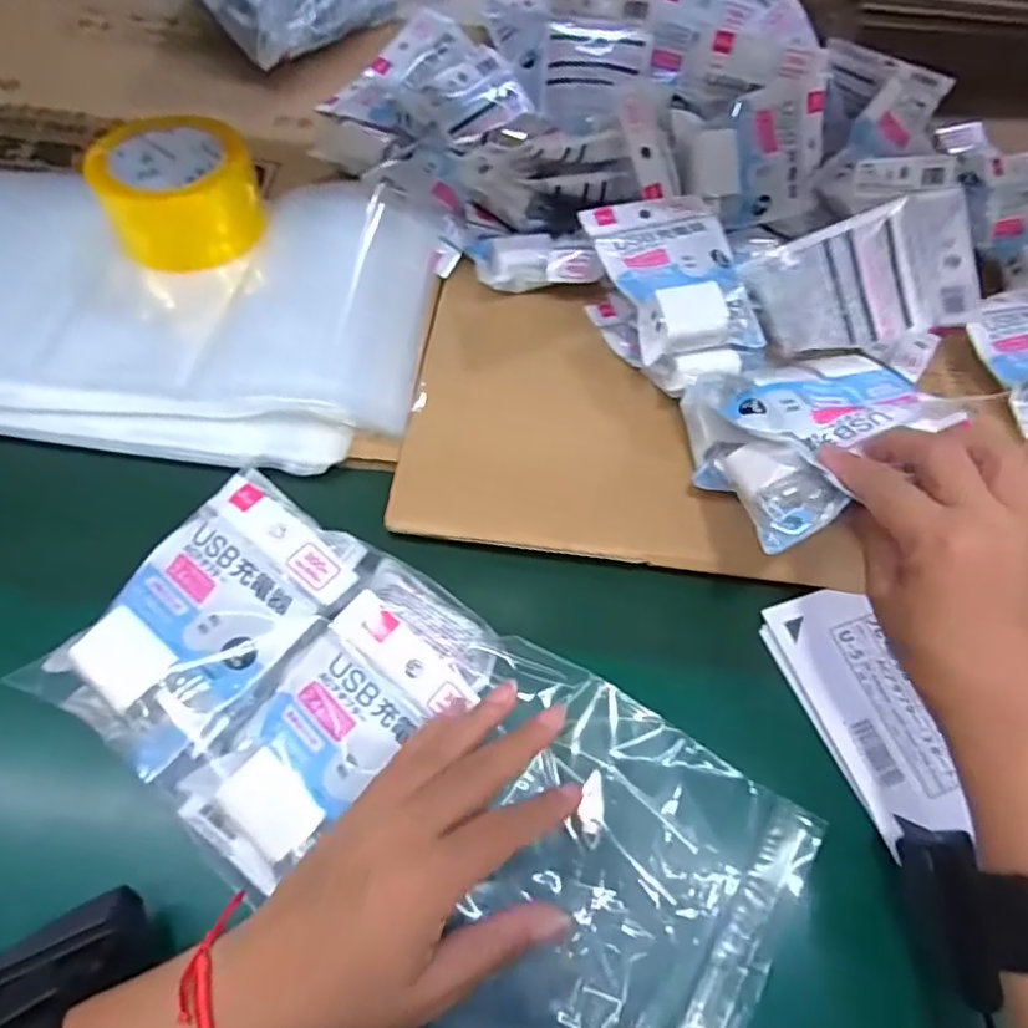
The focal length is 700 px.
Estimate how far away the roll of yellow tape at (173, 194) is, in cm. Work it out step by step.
Opposite edges: (82, 174), (257, 174)
True span: about 13.1 cm
Apparent span = 257 - 82 = 175 px
Distance = focal length * true span / apparent span = 700 * 13.1 / 175 = 52.4 cm
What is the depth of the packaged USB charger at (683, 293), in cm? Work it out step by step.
Opposite edges: (579, 214), (764, 346)
True span: about 16.2 cm
Apparent span = sqrt((764 - 579)^2 + (346 - 214)^2) = 227 px
Distance = focal length * true span / apparent span = 700 * 16.2 / 227 = 50.0 cm
